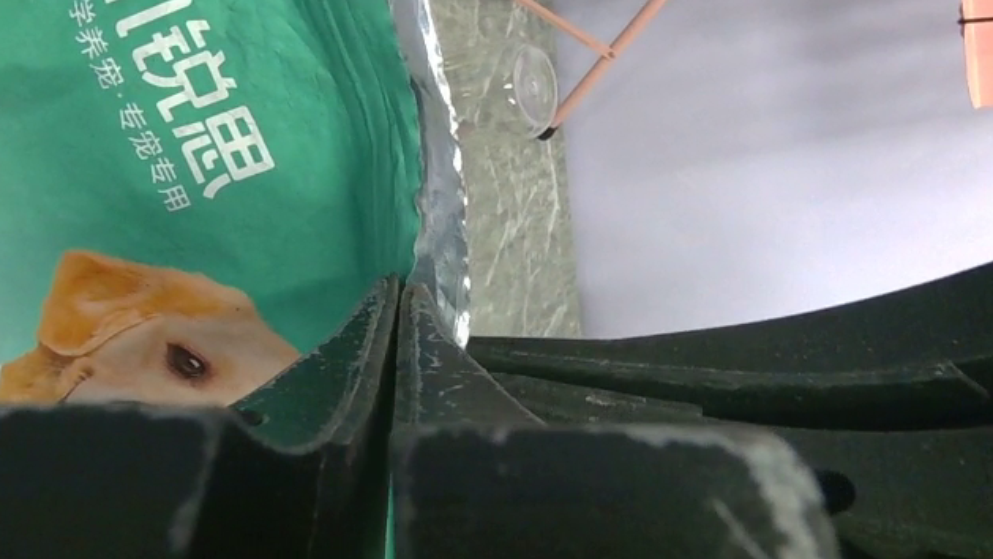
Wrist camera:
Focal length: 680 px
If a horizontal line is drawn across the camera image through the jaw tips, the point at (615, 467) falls below it.
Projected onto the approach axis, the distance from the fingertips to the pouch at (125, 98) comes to 1.6 inches.
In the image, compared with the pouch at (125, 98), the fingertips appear lower.
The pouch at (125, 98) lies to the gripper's left.
